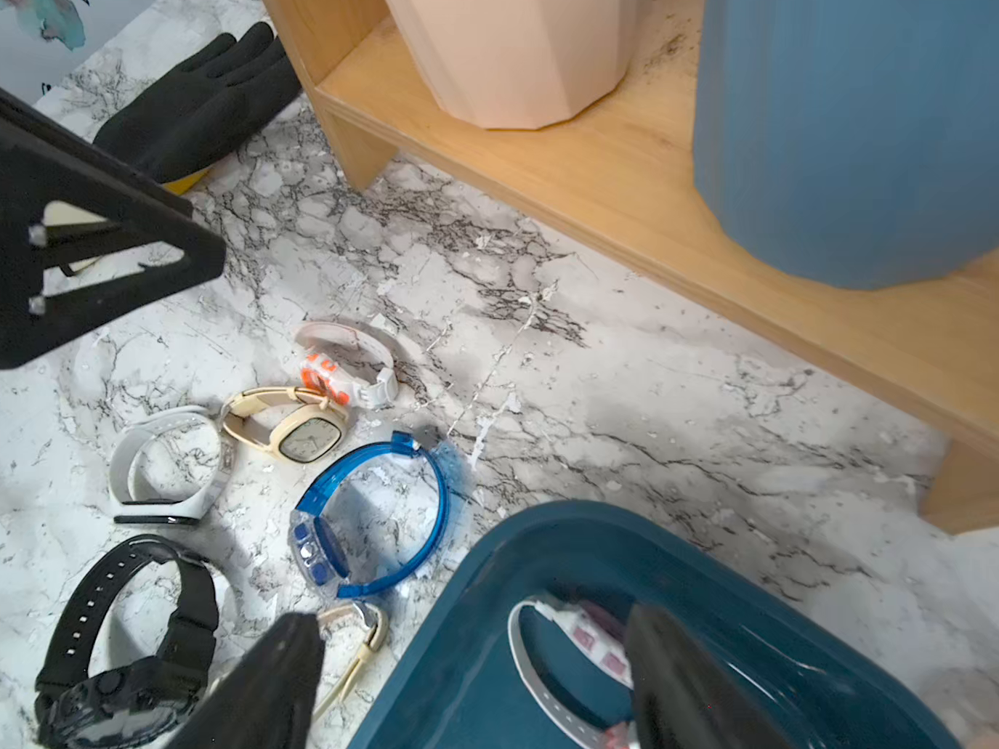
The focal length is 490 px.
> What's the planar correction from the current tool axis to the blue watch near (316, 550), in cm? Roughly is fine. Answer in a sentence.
In the gripper's frame, pointing the fingers straight at the blue watch near (316, 550) calls for a shift of 6 centimetres left and 8 centimetres down.
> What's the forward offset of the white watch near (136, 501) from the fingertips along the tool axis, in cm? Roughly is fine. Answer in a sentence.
The remaining forward travel before the fingers are even with the white watch near (136, 501) is 14 centimetres.
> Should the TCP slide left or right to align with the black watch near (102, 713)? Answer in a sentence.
In this image, the black watch near (102, 713) sits on the gripper's left.
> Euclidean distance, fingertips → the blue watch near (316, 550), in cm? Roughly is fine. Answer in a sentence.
From the end effector fingertips to the blue watch near (316, 550) it is 14 centimetres.
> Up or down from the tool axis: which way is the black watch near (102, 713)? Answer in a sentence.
To aim directly at the black watch near (102, 713), the end effector must shift, in its own frame, down.
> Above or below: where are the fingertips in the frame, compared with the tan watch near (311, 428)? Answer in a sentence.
In the frame, the fingertips are below the tan watch near (311, 428).
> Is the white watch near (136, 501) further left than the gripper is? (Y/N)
Y
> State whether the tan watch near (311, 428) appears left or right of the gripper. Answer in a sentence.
In this image, the tan watch near (311, 428) sits on the gripper's left.
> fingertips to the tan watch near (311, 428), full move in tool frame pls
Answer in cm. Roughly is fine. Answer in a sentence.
In the end effector's frame, the offset from the fingertips to the tan watch near (311, 428) is 8 centimetres left, 5 centimetres down and 15 centimetres forward.
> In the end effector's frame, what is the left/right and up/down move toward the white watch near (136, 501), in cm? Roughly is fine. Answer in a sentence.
In the gripper's own frame, pointing the fingers straight at the white watch near (136, 501) calls for a shift of 17 centimetres left and 9 centimetres down.
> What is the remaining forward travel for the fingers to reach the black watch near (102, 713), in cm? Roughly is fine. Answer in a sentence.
To be level with the black watch near (102, 713), the gripper must still advance 5 centimetres.
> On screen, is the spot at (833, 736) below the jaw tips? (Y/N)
Y.
